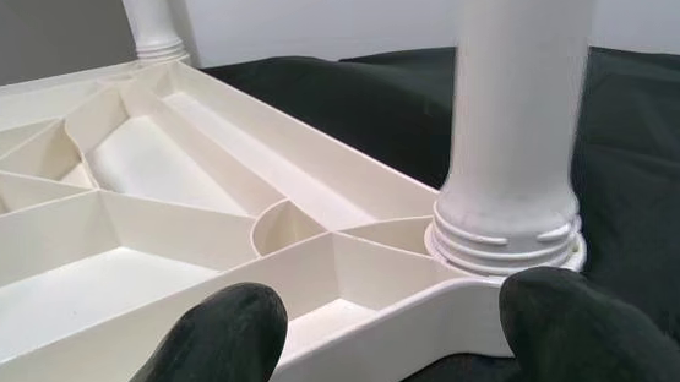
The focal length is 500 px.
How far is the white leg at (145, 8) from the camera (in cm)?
54.9
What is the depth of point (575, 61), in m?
0.138
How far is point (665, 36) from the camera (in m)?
0.436
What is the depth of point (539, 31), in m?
0.130
